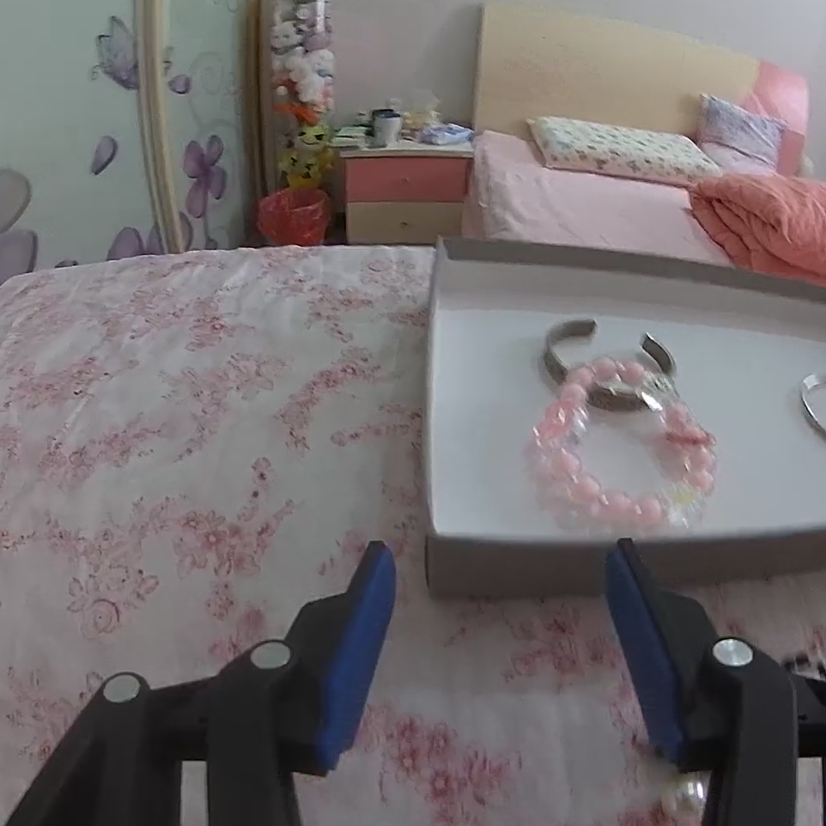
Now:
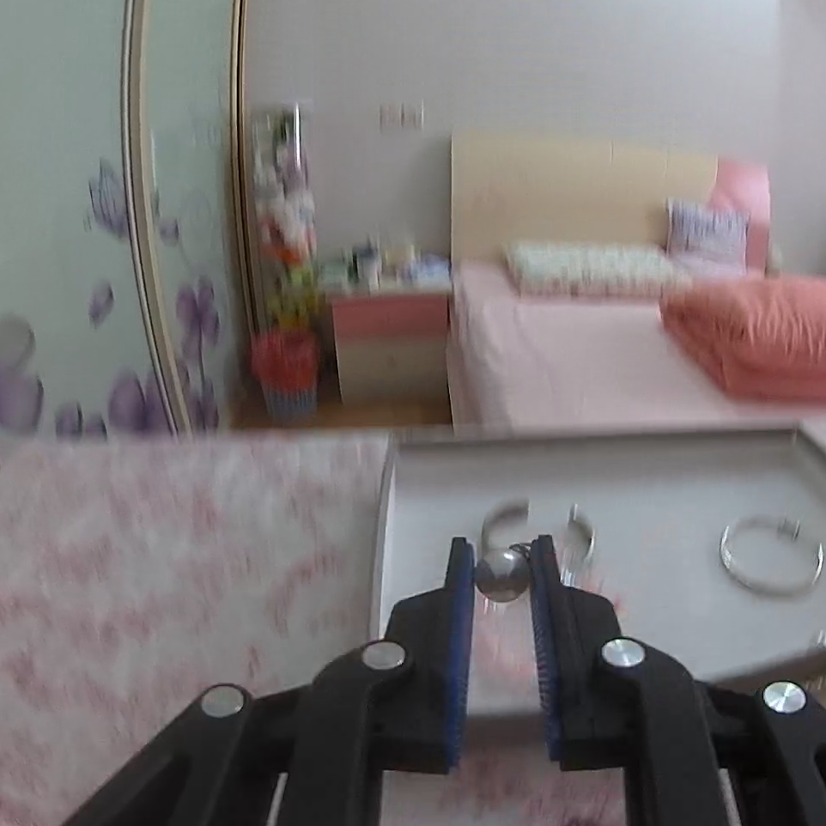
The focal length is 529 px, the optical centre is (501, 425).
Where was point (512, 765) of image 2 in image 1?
[597, 621]
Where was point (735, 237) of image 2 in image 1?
[768, 140]
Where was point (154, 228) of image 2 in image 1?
[164, 84]
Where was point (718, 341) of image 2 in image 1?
[748, 231]
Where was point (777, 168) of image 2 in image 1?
[818, 81]
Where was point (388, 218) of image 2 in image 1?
[410, 85]
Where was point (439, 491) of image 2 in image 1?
[490, 303]
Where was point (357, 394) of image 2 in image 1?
hidden
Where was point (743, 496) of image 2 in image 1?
[815, 355]
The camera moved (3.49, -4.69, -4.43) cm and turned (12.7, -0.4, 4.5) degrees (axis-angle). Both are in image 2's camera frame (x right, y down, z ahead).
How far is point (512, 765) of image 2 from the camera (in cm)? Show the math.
Match in image 1: (597, 621)
Lens distortion: too large to triangulate
Depth by eye ≈ 19.1 cm
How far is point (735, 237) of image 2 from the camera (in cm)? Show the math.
Match in image 1: (768, 140)
Lens distortion: too large to triangulate
Depth by eye ≈ 211.2 cm
